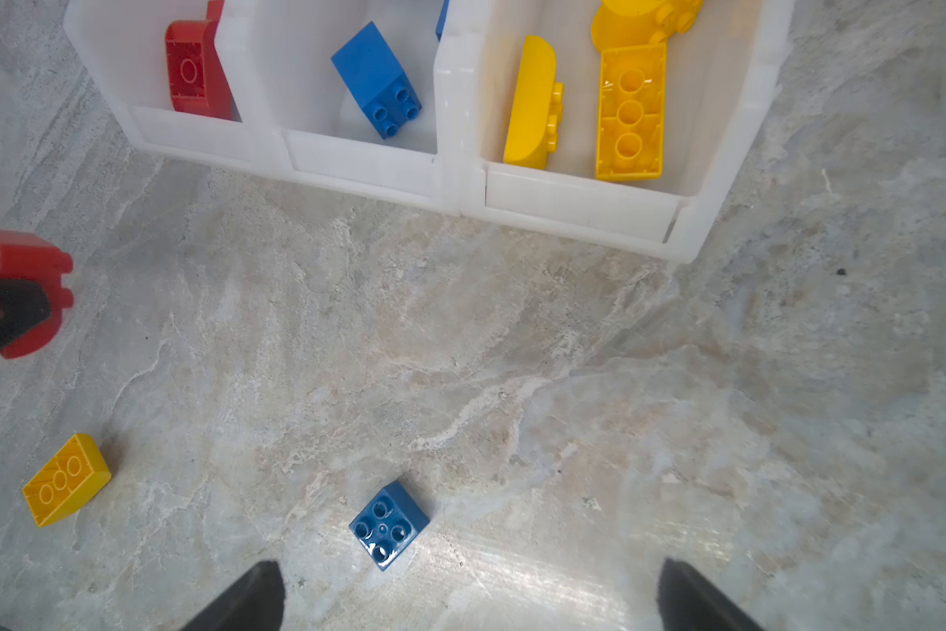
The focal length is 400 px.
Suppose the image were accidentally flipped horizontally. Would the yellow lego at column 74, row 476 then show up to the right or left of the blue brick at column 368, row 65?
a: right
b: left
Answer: a
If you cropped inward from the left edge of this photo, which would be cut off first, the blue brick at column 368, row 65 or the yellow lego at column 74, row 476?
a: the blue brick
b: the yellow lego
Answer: b
